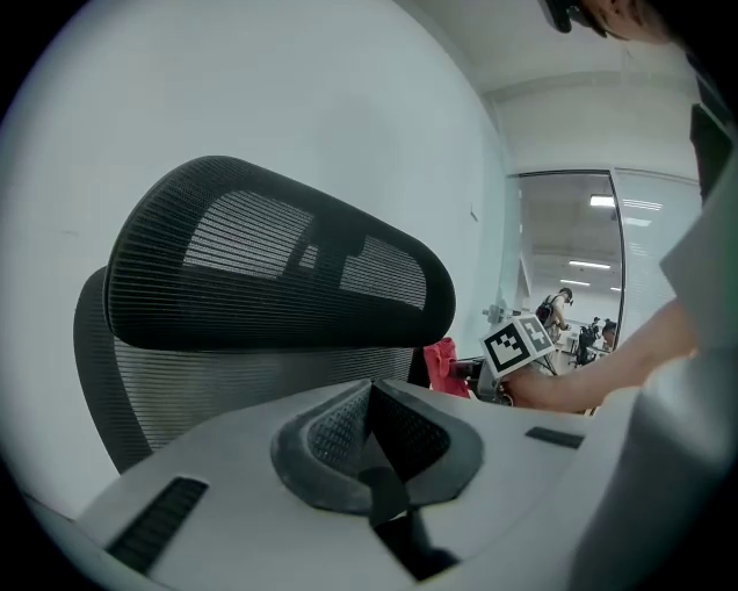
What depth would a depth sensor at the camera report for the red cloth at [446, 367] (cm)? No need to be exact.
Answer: about 31 cm
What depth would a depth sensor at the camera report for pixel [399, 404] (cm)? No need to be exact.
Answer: about 8 cm
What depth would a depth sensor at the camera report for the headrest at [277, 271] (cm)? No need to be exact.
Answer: about 14 cm
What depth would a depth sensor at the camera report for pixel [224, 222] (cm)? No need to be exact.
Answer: about 10 cm
